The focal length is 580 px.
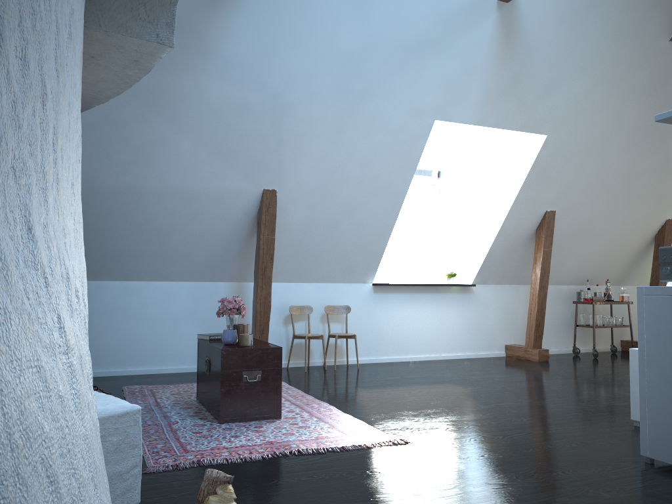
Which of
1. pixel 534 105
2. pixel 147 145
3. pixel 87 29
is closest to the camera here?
pixel 87 29

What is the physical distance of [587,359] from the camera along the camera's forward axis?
7481 millimetres

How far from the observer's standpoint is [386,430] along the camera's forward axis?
145 inches

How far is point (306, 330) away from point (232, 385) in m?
2.82

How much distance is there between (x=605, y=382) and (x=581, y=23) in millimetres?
3486

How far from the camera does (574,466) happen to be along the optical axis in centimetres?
296

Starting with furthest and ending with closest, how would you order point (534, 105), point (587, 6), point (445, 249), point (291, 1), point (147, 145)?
point (445, 249) > point (534, 105) > point (587, 6) > point (147, 145) > point (291, 1)

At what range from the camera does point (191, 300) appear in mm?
6189

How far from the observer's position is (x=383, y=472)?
2848 mm

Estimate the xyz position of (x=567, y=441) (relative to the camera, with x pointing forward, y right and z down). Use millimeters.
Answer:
(3458, 1378, 1125)

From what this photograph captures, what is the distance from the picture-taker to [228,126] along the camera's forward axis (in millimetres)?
5231

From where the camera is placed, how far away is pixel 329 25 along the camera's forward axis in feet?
16.2

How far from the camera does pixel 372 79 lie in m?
5.36

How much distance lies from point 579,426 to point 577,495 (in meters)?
1.37

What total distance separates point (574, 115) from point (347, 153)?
8.52 ft

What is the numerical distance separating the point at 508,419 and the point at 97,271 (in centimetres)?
408

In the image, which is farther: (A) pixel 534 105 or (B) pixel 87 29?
(A) pixel 534 105

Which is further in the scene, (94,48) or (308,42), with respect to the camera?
(308,42)

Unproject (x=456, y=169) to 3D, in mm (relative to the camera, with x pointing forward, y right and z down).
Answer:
(7820, 1618, -1107)

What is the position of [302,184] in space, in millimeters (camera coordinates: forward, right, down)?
(5849, -340, -676)

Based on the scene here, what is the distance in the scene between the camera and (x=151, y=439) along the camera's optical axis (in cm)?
342

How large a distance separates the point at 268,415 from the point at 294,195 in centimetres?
257

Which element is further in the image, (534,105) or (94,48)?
(534,105)
